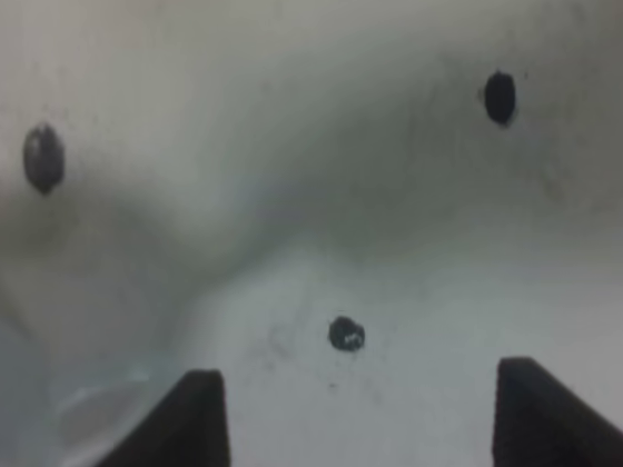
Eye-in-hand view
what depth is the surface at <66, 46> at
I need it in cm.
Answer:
The camera is 15.6 centimetres from the surface at <66, 46>.
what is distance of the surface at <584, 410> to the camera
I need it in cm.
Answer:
Its depth is about 9.5 centimetres.
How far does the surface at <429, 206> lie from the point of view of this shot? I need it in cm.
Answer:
17.2 centimetres or so.
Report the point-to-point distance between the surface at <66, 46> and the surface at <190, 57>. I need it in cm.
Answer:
It's about 2.8 centimetres.
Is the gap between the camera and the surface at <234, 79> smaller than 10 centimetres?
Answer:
no
